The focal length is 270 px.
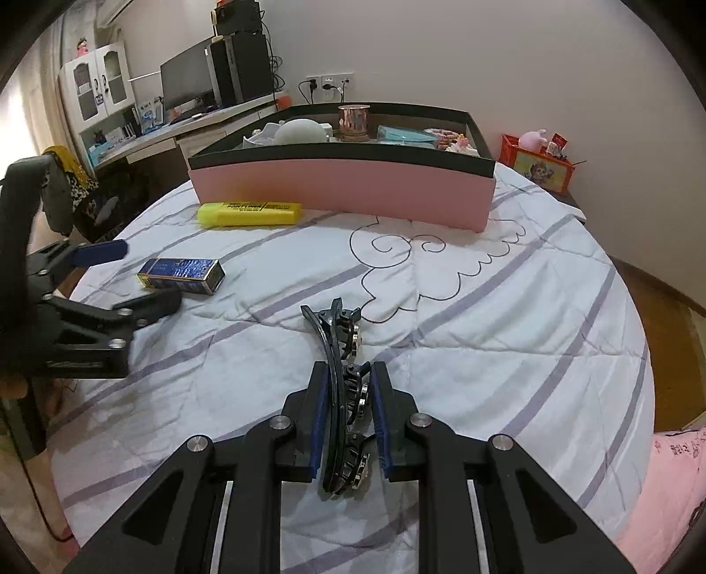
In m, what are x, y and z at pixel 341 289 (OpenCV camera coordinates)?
(-0.003, -0.007, 0.155)

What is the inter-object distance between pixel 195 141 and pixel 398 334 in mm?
1229

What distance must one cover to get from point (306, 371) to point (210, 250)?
0.14 meters

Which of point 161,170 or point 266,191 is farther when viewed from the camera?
point 161,170

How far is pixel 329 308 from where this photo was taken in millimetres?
147

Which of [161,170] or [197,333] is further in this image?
[161,170]

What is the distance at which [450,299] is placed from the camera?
5.65 inches

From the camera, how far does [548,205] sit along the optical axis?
20.9 cm

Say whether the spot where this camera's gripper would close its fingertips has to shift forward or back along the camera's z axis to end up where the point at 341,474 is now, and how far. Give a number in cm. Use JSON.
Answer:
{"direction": "back", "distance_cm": 4.1}

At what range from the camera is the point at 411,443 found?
68 mm

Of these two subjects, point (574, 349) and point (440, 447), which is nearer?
point (440, 447)

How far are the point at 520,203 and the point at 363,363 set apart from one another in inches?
8.54

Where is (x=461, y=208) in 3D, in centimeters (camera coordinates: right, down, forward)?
(8.2, -6.8, 17.6)

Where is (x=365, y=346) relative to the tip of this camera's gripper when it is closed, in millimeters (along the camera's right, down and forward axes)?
(7, -15, 1)

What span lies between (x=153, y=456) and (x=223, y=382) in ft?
0.19

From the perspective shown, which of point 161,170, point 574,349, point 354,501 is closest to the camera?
point 354,501

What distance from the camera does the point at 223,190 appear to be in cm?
22.7

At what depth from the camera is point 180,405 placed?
0.11 meters

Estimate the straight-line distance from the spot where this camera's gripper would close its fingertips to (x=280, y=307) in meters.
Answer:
0.06

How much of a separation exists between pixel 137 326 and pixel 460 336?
17.4 cm

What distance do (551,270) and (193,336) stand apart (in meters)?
0.24

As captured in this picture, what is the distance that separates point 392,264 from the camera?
0.543 ft

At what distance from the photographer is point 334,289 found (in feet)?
0.51

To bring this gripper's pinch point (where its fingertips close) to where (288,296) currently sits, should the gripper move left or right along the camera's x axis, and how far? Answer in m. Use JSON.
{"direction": "left", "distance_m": 0.035}

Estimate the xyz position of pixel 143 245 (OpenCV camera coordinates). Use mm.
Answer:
(-206, -57, 214)

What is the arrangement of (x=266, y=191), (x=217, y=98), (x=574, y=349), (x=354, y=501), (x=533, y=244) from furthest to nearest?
1. (x=217, y=98)
2. (x=266, y=191)
3. (x=533, y=244)
4. (x=574, y=349)
5. (x=354, y=501)

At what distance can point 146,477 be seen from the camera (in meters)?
0.08
